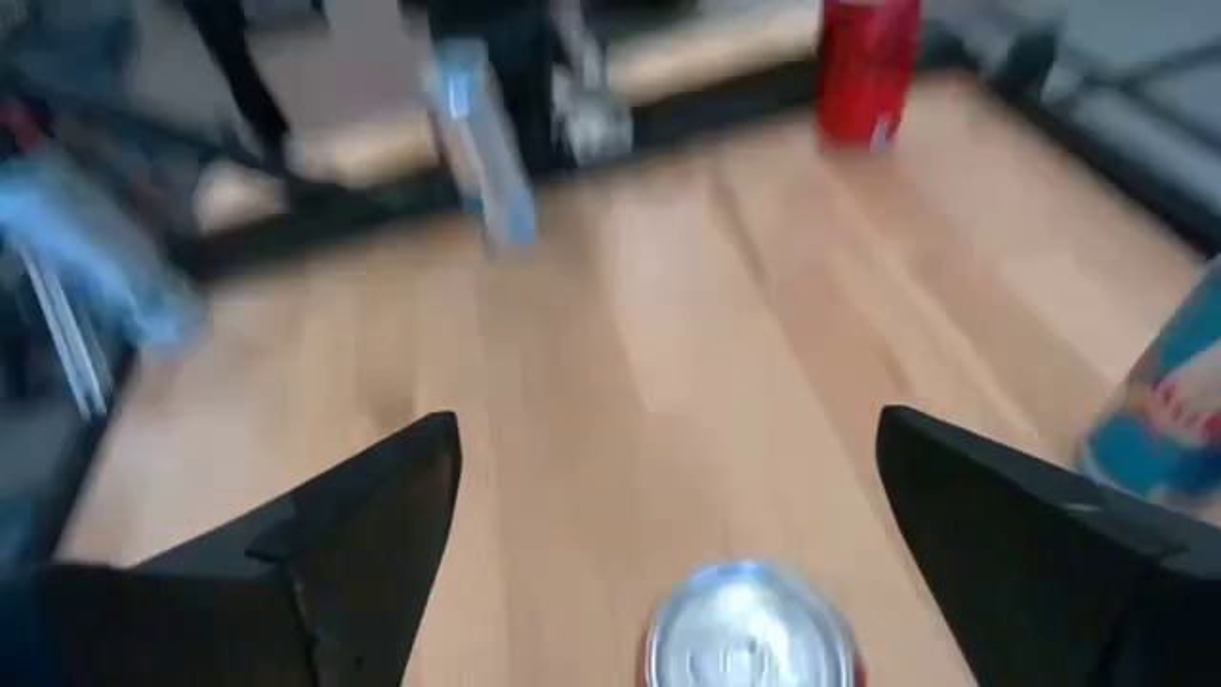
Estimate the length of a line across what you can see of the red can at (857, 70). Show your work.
Physical span ~ 6.0 cm
Opposite edges: (821, 68), (911, 75)
Span in pixels = sqrt((911 - 821)**2 + (75 - 68)**2) = 90 px
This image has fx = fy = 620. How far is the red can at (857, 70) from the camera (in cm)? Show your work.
Depth = focal length * physical span / span in pixels = 620 * 6.0 / 90 = 41.3 cm
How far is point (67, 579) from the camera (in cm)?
4.0
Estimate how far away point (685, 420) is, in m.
0.355
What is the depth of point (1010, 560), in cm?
7.3
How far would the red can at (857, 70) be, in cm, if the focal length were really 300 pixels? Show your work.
Depth = focal length * physical span / span in pixels = 300 * 6.0 / 90 = 20.0 cm
